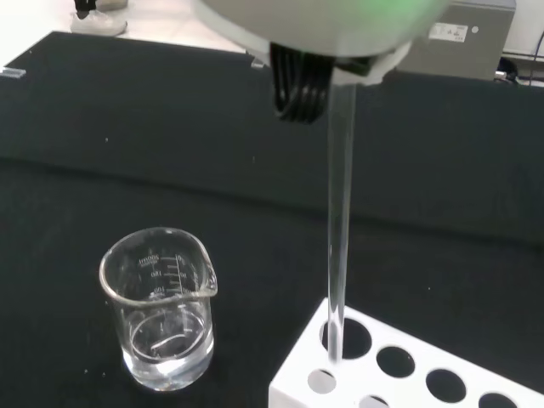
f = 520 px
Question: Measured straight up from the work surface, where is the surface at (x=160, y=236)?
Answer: 0.091m

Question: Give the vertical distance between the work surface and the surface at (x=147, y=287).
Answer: 0.045m

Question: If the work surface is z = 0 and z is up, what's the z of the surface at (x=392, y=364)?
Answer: 0.085m

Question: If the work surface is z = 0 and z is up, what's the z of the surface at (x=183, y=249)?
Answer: 0.083m

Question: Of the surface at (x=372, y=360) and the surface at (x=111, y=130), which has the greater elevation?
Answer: The surface at (x=372, y=360)

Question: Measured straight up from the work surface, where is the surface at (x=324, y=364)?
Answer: 0.087m

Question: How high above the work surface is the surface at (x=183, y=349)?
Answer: 0.032m

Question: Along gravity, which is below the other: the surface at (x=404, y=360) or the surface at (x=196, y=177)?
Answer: The surface at (x=196, y=177)

